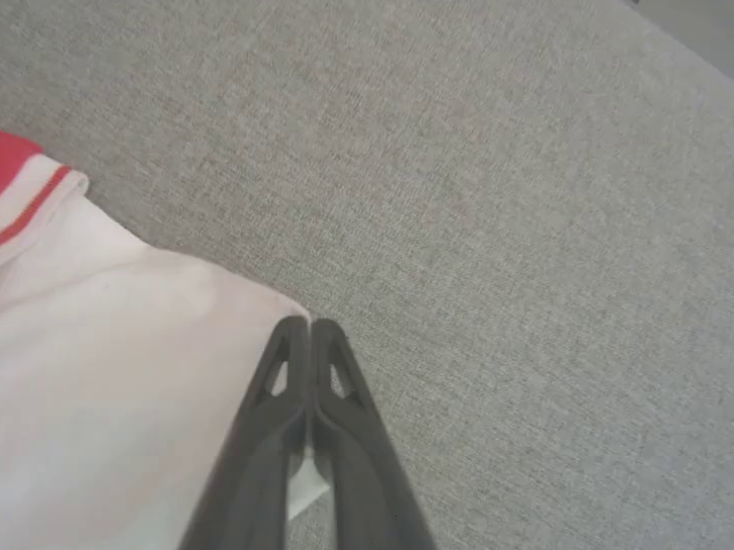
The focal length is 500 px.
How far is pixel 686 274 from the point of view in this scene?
0.716ft

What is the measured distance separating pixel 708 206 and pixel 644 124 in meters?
0.04

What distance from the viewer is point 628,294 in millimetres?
206

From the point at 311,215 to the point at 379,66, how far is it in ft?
0.22

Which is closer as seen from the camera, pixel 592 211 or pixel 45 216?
pixel 45 216

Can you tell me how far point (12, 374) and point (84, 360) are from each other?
2.0 centimetres

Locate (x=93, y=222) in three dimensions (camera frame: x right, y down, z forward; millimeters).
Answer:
(-83, -16, 143)

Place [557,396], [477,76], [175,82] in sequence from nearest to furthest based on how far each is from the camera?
[175,82], [557,396], [477,76]

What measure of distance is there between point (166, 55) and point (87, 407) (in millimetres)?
120

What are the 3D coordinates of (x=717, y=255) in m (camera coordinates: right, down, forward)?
(0.143, -0.008, 0.226)

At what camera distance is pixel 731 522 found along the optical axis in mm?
201

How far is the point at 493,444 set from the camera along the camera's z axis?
0.17 metres

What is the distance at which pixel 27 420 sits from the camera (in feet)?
0.41

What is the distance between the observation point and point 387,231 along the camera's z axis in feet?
0.58

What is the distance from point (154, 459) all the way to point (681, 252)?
0.21m

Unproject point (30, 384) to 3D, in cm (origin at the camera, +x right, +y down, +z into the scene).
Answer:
(-9.3, 3.1, 12.6)

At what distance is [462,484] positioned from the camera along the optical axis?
0.17 metres

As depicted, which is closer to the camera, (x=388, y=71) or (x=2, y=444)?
(x=2, y=444)

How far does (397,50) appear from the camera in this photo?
0.20 metres

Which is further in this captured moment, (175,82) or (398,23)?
(398,23)

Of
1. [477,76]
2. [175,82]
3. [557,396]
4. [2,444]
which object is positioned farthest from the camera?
[477,76]

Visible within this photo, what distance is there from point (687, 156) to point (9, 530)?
0.29 metres

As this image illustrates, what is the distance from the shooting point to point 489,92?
20.7cm
